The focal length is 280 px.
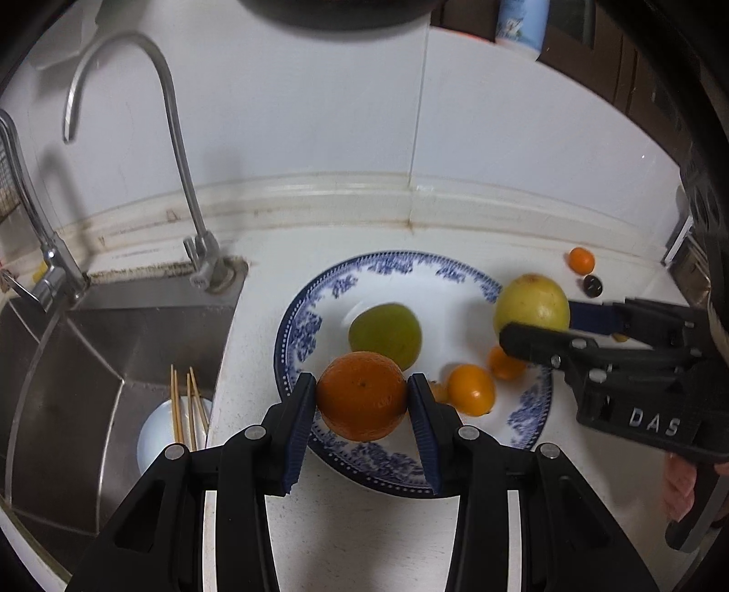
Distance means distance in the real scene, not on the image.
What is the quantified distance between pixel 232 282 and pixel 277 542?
0.792 feet

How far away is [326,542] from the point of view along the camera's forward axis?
4.72 inches

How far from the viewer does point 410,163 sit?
11.39 inches

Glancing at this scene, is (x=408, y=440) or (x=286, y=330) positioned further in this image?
(x=286, y=330)

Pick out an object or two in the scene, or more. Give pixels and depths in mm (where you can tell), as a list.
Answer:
- orange (362, 401): 108 mm
- green fruit (385, 335): 171 mm
- blue-and-white plate (392, 267): 264 mm
- steel sink (91, 355)

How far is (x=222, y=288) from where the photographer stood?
269 mm

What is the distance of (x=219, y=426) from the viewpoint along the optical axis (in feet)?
0.536

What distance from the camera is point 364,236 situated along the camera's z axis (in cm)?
31.6

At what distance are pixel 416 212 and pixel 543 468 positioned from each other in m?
0.313

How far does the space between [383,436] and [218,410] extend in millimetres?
126

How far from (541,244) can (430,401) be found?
1.192 ft

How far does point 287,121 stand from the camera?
0.790ft

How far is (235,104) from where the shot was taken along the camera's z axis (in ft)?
0.705

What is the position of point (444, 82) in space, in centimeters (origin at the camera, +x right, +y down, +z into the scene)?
(8.7, -23.8, 21.3)

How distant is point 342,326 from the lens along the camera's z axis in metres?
0.220

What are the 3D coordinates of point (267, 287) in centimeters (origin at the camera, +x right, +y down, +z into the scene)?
(-8.9, -2.1, 25.5)

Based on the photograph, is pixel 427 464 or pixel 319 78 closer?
pixel 427 464

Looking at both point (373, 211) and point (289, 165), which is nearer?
point (289, 165)
